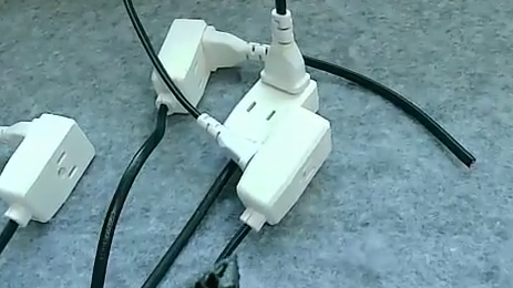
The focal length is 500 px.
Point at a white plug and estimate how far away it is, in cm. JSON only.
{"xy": [43, 170], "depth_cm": 23.3}
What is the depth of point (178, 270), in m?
0.22
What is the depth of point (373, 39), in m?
0.29
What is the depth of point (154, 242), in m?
0.23
